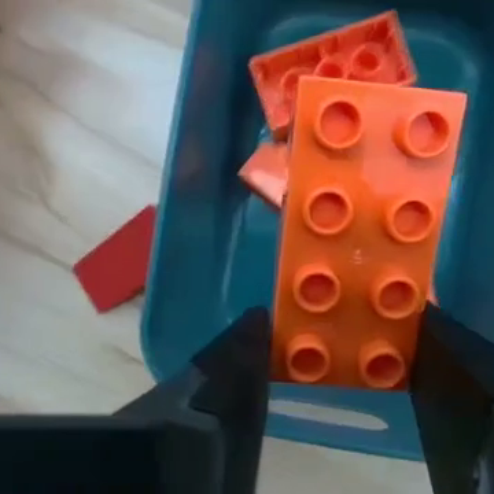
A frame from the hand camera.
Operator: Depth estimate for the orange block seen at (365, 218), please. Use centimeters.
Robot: The camera is 8.7 cm from the orange block seen at (365, 218).
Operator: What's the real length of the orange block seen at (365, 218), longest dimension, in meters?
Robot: It's about 0.061 m long.
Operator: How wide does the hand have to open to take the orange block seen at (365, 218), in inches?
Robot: About 1.2 in across.
